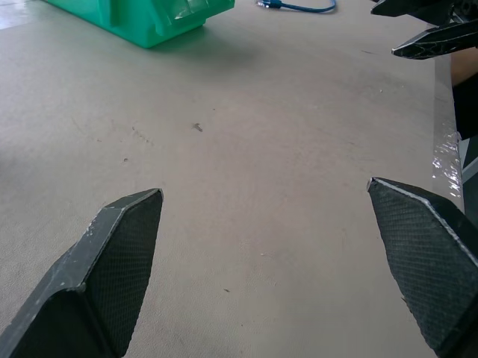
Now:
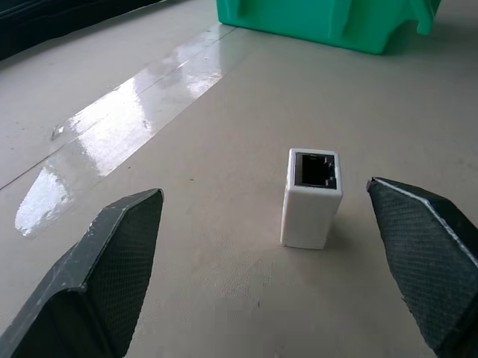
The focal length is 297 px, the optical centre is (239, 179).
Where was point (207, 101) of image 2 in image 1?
out of view
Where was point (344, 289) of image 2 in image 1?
out of view
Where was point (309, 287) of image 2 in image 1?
out of view
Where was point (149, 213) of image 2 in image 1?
on the gripper
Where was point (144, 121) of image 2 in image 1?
out of view
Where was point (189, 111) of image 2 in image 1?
out of view
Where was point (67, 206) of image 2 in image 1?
out of view
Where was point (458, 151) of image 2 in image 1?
[135, 132]
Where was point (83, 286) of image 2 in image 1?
on the gripper
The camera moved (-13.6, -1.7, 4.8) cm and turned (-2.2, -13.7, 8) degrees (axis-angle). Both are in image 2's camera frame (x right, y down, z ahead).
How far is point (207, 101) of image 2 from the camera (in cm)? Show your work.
In image 1: out of view, so can't triangulate
Depth: about 19.9 cm
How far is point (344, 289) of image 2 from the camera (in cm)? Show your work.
In image 1: out of view, so can't triangulate
Depth: about 10.4 cm
